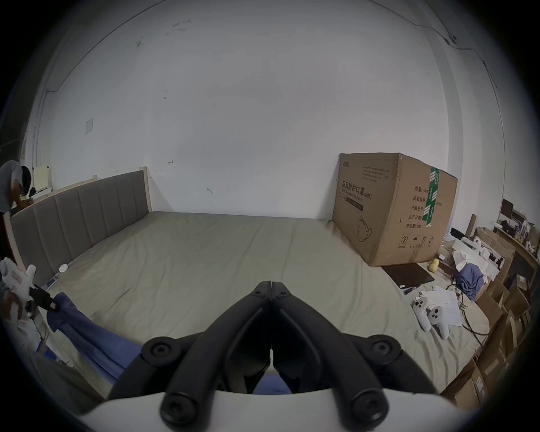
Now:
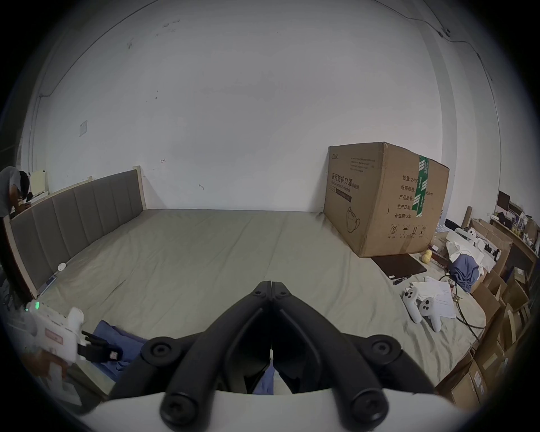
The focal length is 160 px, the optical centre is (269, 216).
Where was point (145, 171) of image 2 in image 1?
[151, 172]
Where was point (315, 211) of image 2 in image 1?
[324, 218]
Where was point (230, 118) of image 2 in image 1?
[241, 122]
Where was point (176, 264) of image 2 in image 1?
[186, 272]
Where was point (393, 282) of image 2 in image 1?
[404, 291]
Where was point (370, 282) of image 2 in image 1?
[382, 292]
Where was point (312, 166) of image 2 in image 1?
[323, 173]
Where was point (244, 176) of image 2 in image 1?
[254, 181]
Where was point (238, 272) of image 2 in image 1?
[251, 281]
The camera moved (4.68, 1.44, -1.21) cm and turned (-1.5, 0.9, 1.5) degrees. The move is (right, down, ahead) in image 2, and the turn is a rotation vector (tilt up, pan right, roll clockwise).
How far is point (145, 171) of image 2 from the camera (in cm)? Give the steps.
In image 1: (151, 172)
Lens distortion: too large to triangulate
Depth ≈ 105.4 cm
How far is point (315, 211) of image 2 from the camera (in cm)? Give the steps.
In image 1: (324, 218)
Lens distortion: small
Without the rotation = (324, 218) rotated by (1.5, -0.9, -1.5) degrees = (321, 212)
Disparity in x = 321 − 315 = 6 px, too small to triangulate
Depth ≈ 119.7 cm
